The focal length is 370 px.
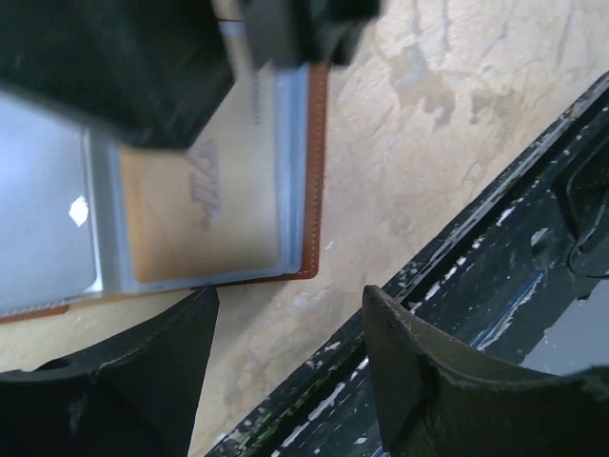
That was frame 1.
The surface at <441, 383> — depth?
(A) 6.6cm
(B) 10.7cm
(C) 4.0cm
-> (A) 6.6cm
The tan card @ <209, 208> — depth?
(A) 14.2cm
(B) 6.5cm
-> (A) 14.2cm
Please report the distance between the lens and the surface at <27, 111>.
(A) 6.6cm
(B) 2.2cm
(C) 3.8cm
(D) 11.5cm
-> (D) 11.5cm
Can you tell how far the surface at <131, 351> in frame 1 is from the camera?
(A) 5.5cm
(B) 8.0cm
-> (B) 8.0cm
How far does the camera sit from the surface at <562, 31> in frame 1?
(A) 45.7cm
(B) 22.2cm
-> (B) 22.2cm
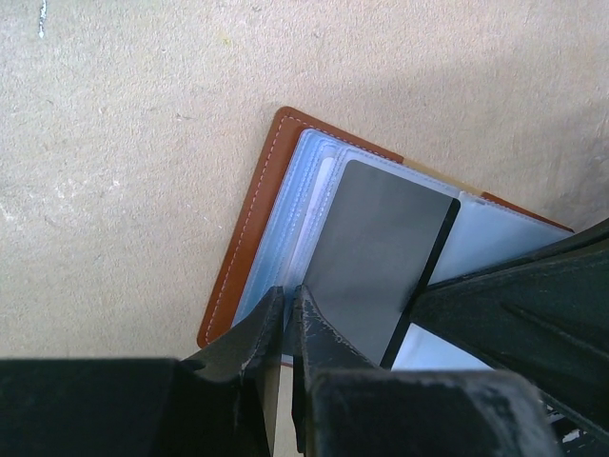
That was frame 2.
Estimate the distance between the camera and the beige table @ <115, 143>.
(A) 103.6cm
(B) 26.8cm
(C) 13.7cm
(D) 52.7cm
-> (C) 13.7cm
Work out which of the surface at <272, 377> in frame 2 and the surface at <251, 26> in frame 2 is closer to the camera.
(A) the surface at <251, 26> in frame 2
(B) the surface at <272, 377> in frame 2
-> (B) the surface at <272, 377> in frame 2
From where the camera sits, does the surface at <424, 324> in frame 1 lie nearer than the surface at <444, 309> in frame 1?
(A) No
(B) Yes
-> (B) Yes
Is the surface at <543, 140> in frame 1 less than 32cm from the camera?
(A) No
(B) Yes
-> (B) Yes
